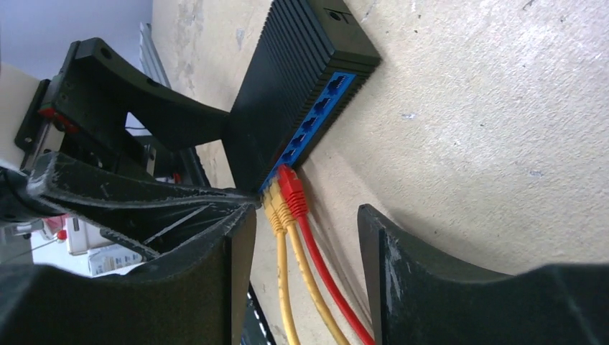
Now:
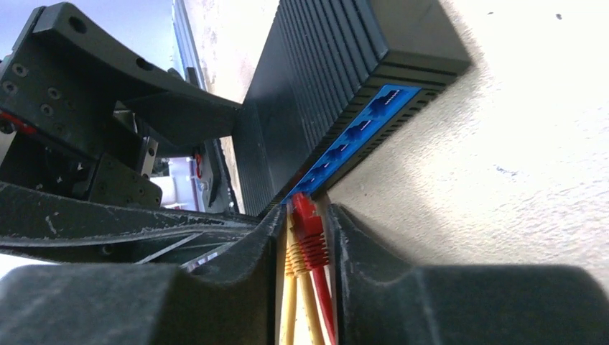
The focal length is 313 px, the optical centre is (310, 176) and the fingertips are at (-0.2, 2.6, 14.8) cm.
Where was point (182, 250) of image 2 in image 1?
[185, 228]
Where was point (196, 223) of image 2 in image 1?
[205, 194]
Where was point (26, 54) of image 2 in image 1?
[70, 74]
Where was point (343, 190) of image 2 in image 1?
[314, 160]
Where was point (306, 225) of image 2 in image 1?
[289, 186]
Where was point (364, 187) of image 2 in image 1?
[328, 153]
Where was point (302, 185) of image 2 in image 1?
[285, 155]
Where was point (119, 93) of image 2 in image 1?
[131, 105]
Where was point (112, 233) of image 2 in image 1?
[146, 199]
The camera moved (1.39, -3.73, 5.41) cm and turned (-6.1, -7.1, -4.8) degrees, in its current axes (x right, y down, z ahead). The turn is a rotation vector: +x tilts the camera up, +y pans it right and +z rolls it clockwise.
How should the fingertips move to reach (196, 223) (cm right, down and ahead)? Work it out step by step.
In image 1: (205, 194)
Lens distortion: small
Corrected for the turn = (205, 194) rotated by (6.1, 7.1, 4.8) degrees = (247, 154)
Parallax in y = 154 - 223 = -69 px
Pixels from centre = 154 - 176 = -22 px
Depth = (focal length * move down - pixels from centre * move ahead) / parallax = (313 * (-3.73) - (-22) * 5.41) / (-69) = (-1167.49 - (-119.02)) / (-69) = -1048.47 / (-69) = 15.2 cm
Right of the camera = (x - centre x) * depth / focal length = (196 - 310) * 15.2 / 313 = -5.5 cm
Down from the camera = (y - centre y) * depth / focal length = (223 - 176) * 15.2 / 313 = 2.3 cm
From the fingertips = (right, down, depth) - fingertips = (-5.5, 2.3, 15.2) - (-0.2, 2.6, 14.8) = (-5.3, -0.3, 0.4) cm
Would closing now pinch that exact spot? no
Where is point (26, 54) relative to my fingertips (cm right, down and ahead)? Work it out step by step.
In image 1: (70, 74)
Lens distortion: small
Corrected for the turn = (70, 74) rotated by (6.1, 7.1, 4.8) degrees = (128, 28)
Parallax in x = 128 - 26 = 102 px
Pixels from centre = 128 - 310 = -182 px
Depth = (focal length * move right - pixels from centre * move ahead) / parallax = (313 * 1.39 - (-182) * 5.41) / 102 = (435.07 - (-984.62)) / 102 = 1419.69 / 102 = 13.9 cm
Right of the camera: about -12.8 cm
Down from the camera: about -5.5 cm
From the fingertips = (right, down, depth) - fingertips = (-12.8, -5.5, 13.9) - (-0.2, 2.6, 14.8) = (-12.6, -8.1, -0.9) cm
Would closing now pinch that exact spot? no
